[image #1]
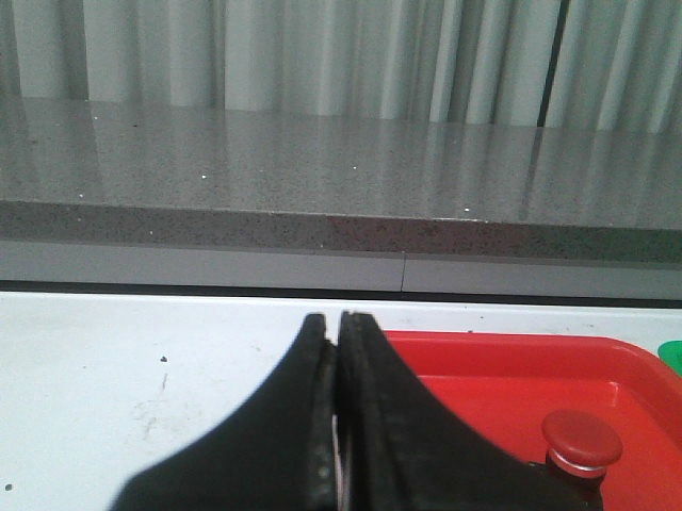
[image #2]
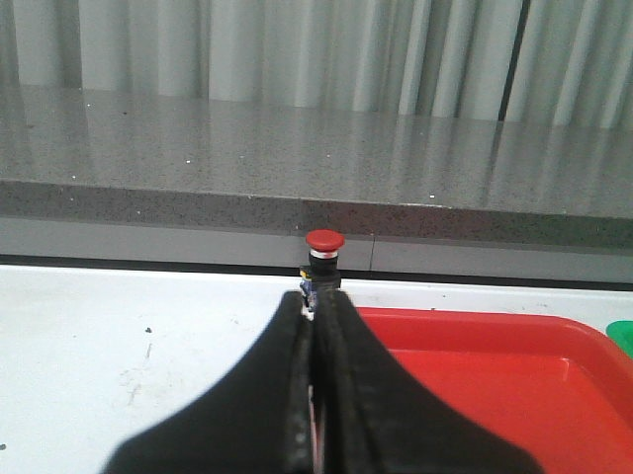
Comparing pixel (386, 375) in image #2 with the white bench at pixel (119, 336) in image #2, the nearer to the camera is pixel (386, 375) in image #2.
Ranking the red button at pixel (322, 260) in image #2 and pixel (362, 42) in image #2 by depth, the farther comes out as pixel (362, 42) in image #2.
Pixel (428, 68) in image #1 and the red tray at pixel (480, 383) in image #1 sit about 832 mm from each other.
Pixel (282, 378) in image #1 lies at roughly 89 mm from the camera.
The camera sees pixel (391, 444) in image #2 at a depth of 60 mm.
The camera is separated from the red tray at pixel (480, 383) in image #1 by 428 mm.
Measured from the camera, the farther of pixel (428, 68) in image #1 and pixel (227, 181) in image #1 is pixel (428, 68) in image #1.
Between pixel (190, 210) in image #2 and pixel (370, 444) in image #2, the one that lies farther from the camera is pixel (190, 210) in image #2.
